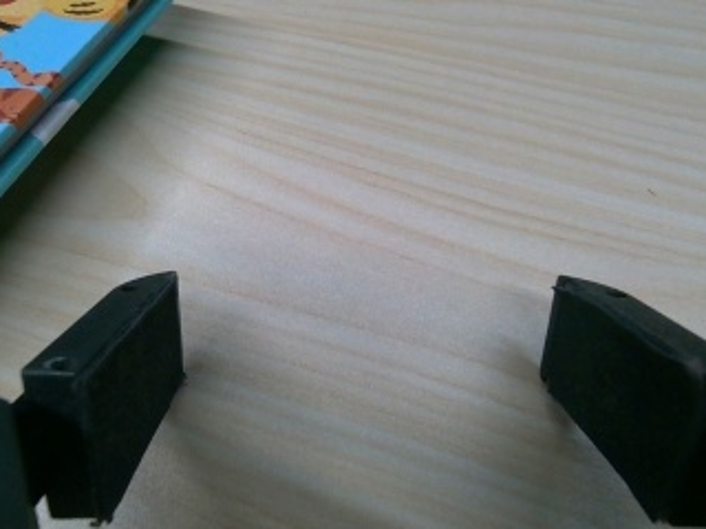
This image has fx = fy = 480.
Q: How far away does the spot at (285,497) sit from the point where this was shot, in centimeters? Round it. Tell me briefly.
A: Relative to the camera, the spot at (285,497) sits at a depth of 9 cm.
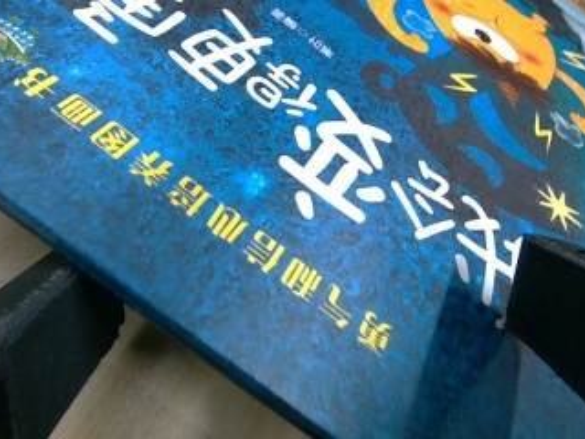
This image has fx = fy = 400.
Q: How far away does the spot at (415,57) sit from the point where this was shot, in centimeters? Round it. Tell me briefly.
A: Relative to the camera, the spot at (415,57) sits at a depth of 15 cm.
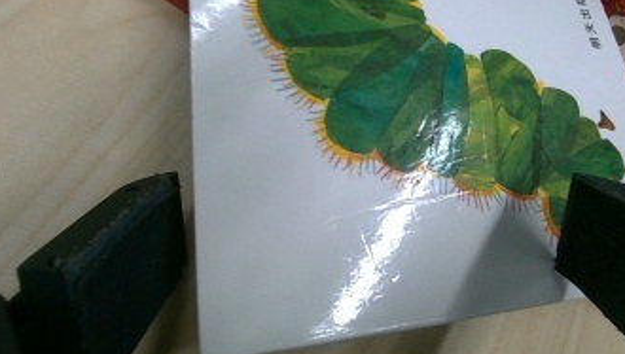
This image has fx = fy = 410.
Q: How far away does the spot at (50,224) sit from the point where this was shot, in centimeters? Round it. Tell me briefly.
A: Relative to the camera, the spot at (50,224) sits at a depth of 10 cm.
